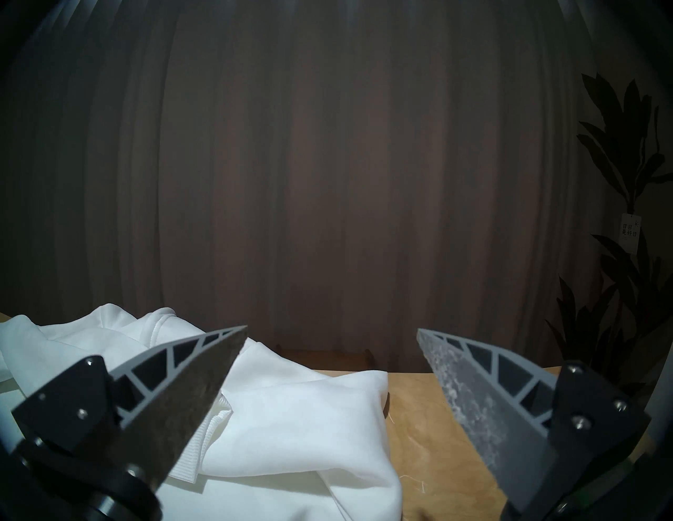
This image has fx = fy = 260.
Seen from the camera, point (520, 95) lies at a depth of 30.3 in.
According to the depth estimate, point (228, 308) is 37.3 in from the camera.
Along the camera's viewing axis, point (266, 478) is 7.4 in out.
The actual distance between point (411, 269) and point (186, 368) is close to 35.5 in.
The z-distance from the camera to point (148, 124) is 31.5 in.
